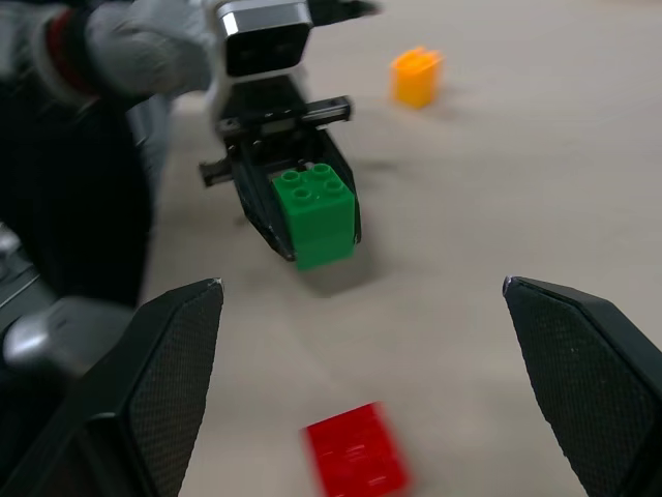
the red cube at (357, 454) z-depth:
144 mm.
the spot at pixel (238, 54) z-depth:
207 mm.
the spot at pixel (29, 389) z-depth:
374 mm.
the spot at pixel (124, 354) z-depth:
65 mm.
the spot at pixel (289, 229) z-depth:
199 mm.
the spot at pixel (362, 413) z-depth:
152 mm.
